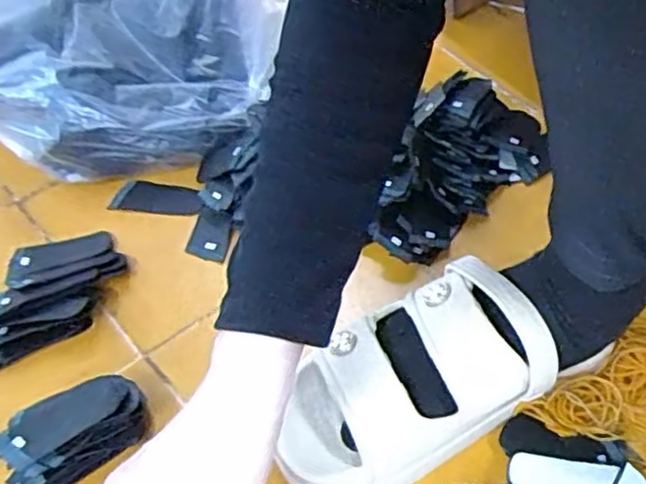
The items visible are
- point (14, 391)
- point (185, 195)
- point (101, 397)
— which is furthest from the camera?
point (185, 195)

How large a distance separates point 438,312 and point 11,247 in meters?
0.363

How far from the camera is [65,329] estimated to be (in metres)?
0.535

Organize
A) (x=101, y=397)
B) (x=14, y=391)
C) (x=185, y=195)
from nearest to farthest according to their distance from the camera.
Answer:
(x=101, y=397), (x=14, y=391), (x=185, y=195)

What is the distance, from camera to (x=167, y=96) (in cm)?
61.9

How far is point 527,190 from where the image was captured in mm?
574

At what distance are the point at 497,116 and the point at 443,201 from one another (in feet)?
0.341

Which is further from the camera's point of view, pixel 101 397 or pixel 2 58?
pixel 2 58

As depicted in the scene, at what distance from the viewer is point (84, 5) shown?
2.053 ft

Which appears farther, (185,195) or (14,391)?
(185,195)

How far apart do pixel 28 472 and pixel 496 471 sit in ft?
0.960

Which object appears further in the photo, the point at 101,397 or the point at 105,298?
the point at 105,298

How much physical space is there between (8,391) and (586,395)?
400 millimetres

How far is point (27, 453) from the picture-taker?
450 millimetres

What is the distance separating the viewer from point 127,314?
0.545 m

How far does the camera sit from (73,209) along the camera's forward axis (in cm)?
61.1

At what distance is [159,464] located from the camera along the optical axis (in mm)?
336

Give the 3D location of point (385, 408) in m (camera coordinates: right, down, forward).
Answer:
(0.037, 0.098, 0.388)

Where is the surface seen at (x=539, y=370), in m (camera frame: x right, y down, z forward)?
(0.127, 0.075, 0.372)

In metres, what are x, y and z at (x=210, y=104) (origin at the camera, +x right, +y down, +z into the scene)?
(-0.082, -0.105, 0.605)

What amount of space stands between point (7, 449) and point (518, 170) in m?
0.428

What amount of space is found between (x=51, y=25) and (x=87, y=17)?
0.027m

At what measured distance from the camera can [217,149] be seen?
622mm
